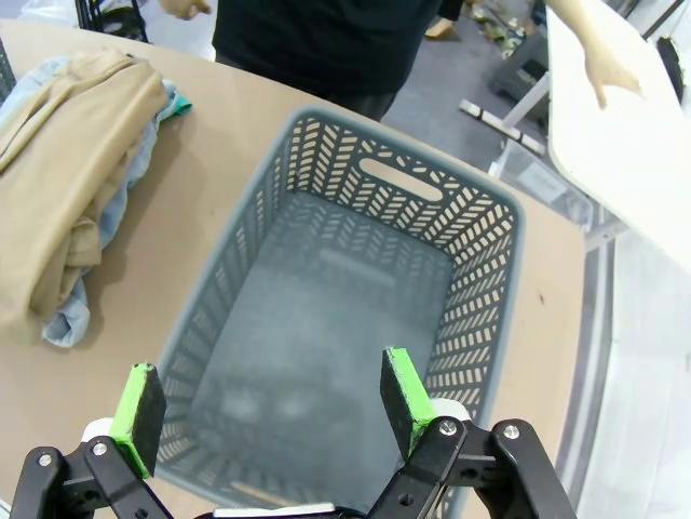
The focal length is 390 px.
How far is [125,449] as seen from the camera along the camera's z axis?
0.265ft

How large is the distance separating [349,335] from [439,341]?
90 millimetres

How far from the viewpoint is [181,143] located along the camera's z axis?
1.336 ft

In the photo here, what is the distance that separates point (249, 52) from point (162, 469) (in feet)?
1.84

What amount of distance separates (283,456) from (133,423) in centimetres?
26.9

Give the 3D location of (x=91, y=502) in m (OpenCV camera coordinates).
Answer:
(-0.064, 0.059, 0.070)

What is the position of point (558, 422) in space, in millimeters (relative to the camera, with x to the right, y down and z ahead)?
(251, 180, 388)

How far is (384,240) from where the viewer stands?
415 mm

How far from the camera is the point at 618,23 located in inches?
37.33

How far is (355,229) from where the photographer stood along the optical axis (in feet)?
1.35

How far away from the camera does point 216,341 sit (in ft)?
1.10

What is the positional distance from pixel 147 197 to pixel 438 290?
328 mm

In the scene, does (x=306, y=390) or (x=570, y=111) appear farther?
(x=570, y=111)

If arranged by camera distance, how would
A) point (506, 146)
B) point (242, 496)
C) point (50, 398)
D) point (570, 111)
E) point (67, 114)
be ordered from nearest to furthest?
point (242, 496), point (67, 114), point (50, 398), point (570, 111), point (506, 146)

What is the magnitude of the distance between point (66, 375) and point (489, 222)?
1.424 ft

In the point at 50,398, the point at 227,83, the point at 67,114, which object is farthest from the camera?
the point at 227,83

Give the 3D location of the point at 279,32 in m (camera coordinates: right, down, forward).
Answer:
(-0.093, -0.331, 0.478)

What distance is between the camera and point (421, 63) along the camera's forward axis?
5.732 feet

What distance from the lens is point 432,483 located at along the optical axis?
72 millimetres

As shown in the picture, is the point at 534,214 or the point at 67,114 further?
the point at 534,214

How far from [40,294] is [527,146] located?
1973 mm

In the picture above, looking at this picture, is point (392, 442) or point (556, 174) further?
point (556, 174)

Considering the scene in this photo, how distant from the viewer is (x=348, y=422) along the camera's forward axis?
34.5 cm
